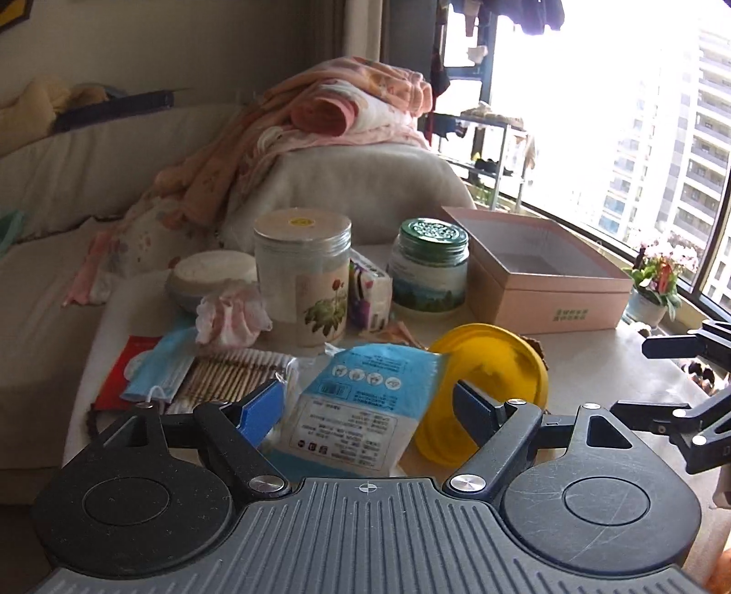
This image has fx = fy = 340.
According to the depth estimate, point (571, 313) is three hundred thirteen millimetres from the camera.
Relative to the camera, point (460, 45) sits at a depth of two thousand two hundred fifty-two millimetres.
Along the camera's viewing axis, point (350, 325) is three hundred five millimetres out.
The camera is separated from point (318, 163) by three hundred eighty millimetres.
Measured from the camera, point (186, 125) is seven hundred thirty-four millimetres away.
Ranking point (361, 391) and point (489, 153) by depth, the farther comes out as point (489, 153).
